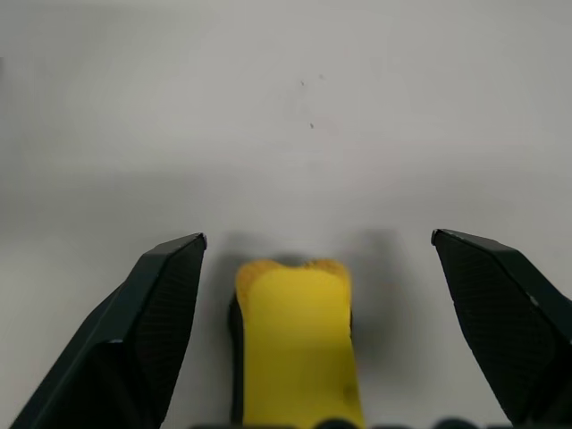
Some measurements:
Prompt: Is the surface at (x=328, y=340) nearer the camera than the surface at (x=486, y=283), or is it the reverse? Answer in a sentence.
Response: Pretty sure it's the surface at (x=486, y=283).

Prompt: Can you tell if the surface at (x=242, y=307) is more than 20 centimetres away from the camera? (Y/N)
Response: N

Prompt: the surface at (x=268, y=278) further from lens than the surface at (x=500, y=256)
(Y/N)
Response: Y

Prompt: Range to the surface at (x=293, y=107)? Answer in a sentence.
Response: It's about 16.6 centimetres away.

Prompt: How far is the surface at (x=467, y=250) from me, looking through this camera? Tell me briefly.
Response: 8.6 centimetres or so.

